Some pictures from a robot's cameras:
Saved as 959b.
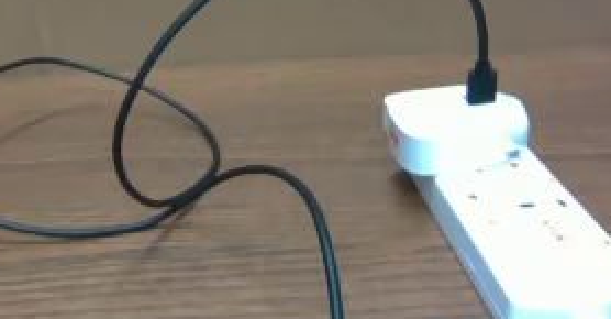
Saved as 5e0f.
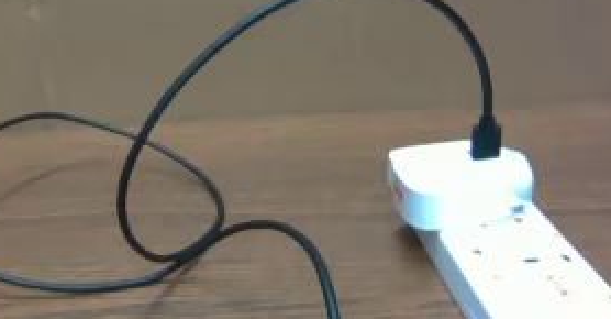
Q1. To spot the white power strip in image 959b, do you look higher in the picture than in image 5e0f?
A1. Yes.

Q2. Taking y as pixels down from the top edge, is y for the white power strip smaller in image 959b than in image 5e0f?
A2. Yes.

